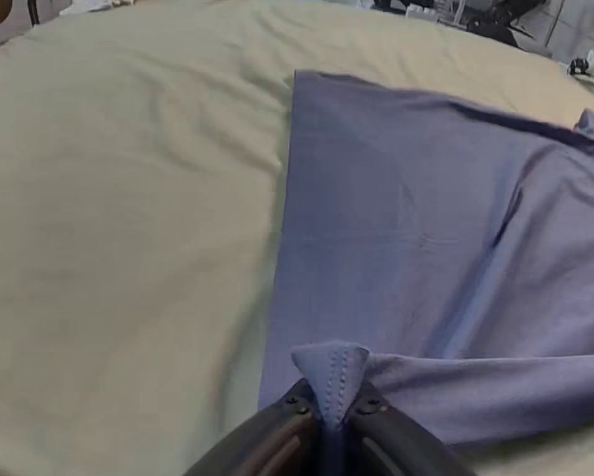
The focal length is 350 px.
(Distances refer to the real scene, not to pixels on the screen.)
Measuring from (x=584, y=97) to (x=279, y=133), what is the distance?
0.86m

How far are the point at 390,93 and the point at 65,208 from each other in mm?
371

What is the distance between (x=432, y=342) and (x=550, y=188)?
0.24 m

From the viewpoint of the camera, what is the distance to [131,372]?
0.16 meters

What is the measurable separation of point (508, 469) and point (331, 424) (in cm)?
13.1

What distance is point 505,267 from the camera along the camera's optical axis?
214 millimetres

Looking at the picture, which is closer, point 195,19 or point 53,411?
point 53,411

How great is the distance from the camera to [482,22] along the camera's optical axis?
216.9cm

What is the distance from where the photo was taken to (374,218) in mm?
248

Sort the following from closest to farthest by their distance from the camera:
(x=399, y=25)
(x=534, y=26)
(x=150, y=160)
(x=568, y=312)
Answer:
1. (x=568, y=312)
2. (x=150, y=160)
3. (x=399, y=25)
4. (x=534, y=26)

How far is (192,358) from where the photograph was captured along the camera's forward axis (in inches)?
6.76

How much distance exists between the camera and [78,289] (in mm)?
191

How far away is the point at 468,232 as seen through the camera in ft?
0.81

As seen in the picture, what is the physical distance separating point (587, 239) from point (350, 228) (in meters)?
0.23

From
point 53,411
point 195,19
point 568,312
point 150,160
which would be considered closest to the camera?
point 53,411

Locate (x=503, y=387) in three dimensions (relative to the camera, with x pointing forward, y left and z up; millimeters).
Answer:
(144, -100, -75)

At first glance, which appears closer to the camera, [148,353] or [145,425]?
[145,425]

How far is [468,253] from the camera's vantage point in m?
0.23

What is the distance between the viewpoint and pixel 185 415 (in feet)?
0.50

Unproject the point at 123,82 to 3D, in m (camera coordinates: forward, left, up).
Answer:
(0.388, 0.223, 0.193)

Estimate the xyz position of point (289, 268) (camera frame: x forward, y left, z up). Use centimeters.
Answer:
(21.3, 0.5, -1.9)

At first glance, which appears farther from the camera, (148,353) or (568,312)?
(568,312)

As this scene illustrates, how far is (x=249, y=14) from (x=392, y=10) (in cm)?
346.4
